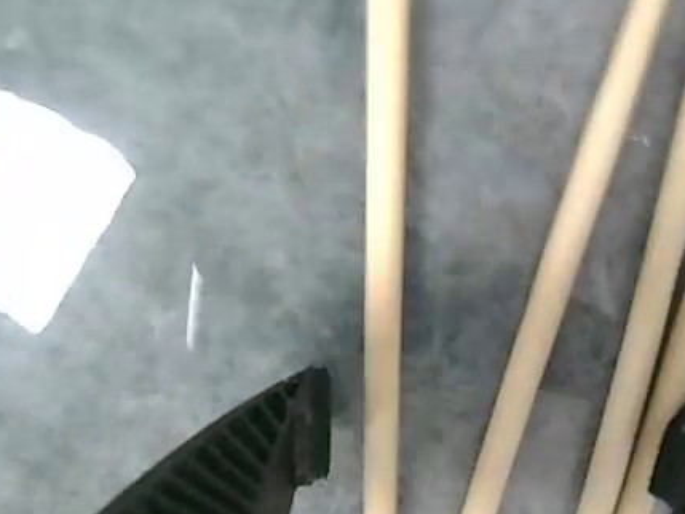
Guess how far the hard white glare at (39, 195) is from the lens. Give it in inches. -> 4 inches
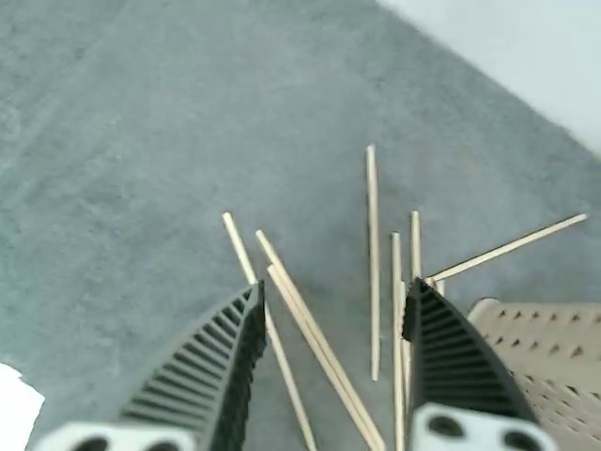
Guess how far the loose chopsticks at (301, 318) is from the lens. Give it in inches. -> 13 inches
